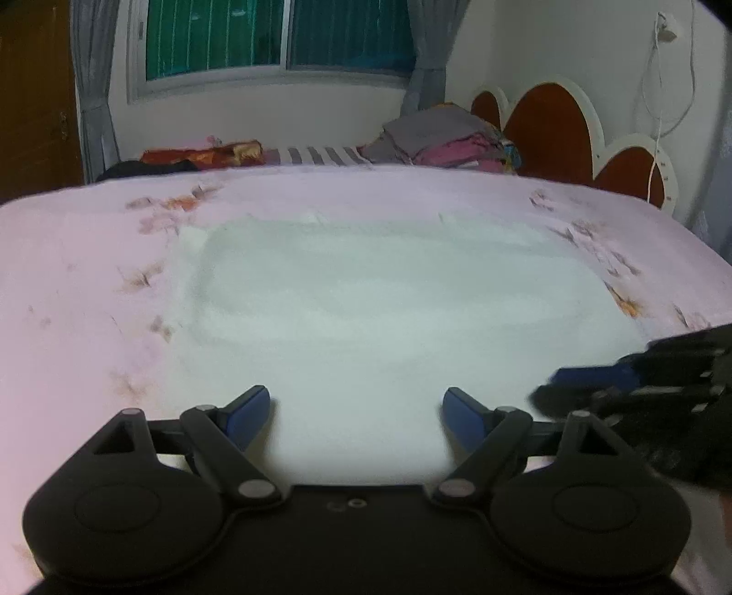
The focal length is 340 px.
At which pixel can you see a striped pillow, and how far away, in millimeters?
(316, 154), 1554 millimeters

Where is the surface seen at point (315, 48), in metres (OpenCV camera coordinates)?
(-0.230, -1.402, 1.404)

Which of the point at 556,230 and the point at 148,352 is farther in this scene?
the point at 556,230

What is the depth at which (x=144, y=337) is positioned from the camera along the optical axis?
188 millimetres

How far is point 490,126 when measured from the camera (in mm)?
1340

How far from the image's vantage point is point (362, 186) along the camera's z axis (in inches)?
16.90

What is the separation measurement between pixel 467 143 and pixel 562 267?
1.189 m

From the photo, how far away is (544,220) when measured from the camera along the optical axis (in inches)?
17.30

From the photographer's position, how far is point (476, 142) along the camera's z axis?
49.79 inches

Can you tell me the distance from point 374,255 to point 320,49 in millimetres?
1773

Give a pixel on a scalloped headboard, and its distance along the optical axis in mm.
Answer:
(549, 123), 1164 mm

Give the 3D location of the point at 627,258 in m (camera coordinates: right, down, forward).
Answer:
(0.400, -0.080, 0.387)

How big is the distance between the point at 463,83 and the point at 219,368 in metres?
2.102

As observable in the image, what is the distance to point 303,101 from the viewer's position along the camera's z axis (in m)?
1.549

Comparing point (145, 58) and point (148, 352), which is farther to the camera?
point (145, 58)

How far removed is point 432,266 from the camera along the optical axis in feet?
0.937

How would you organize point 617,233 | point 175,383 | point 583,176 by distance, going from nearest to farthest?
point 175,383, point 617,233, point 583,176

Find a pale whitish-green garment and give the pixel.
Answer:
(389, 301)

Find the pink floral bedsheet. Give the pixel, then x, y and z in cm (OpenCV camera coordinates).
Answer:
[92,274], at (-23.5, -3.3, 23.2)

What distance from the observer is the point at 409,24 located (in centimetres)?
140.0

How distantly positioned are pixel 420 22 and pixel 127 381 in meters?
1.988

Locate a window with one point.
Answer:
[274, 36]
